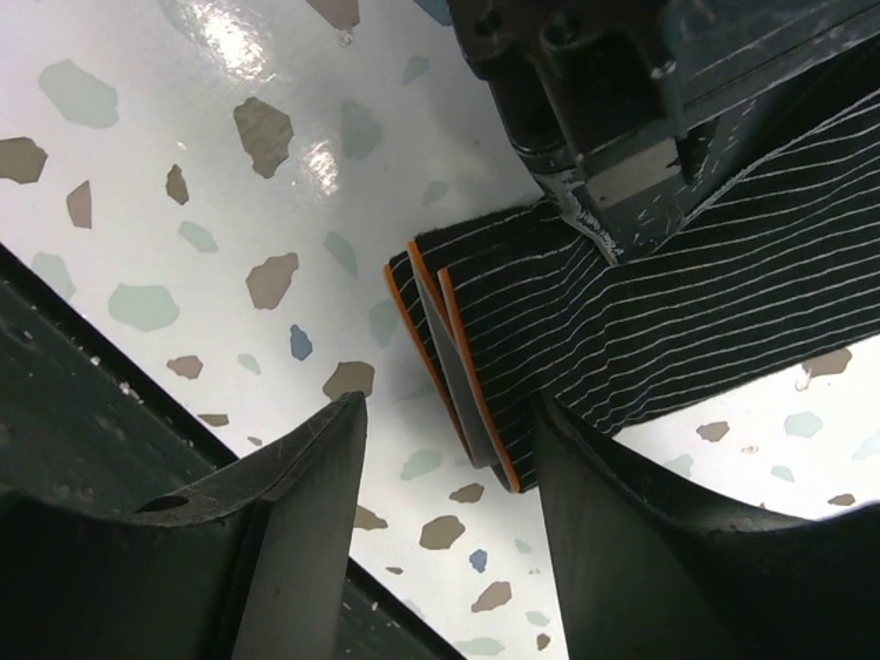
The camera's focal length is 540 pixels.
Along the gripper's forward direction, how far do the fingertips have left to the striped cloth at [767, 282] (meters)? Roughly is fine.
0.03 m.
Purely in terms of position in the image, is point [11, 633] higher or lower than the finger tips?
Lower.
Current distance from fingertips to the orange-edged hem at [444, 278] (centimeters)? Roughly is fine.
4 cm.
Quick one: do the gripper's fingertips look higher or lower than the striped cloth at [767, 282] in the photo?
Lower.
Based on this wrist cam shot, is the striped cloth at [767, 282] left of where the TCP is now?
No.
